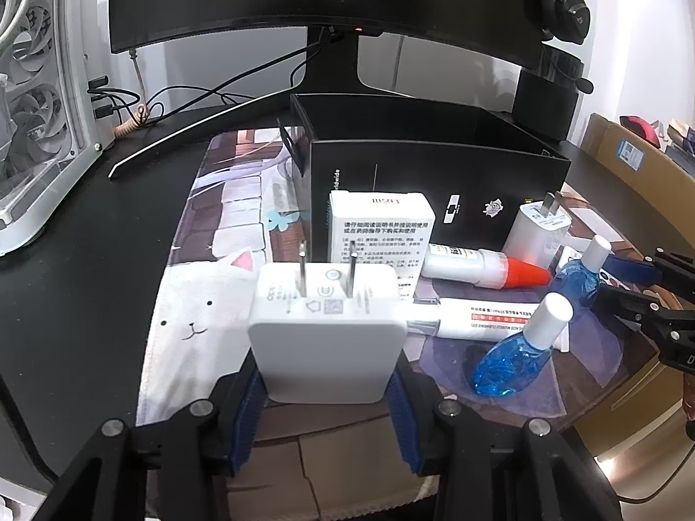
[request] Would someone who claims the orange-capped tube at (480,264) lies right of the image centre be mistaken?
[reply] No
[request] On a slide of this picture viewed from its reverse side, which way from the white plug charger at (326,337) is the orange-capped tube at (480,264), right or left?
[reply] Left
